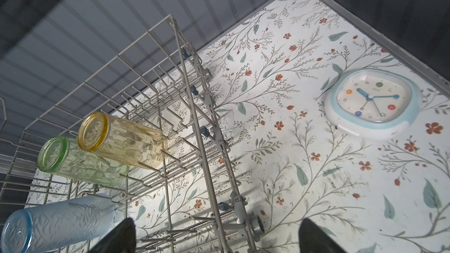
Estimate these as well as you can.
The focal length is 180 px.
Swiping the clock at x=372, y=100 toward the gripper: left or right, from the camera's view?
left
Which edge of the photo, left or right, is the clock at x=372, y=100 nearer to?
right
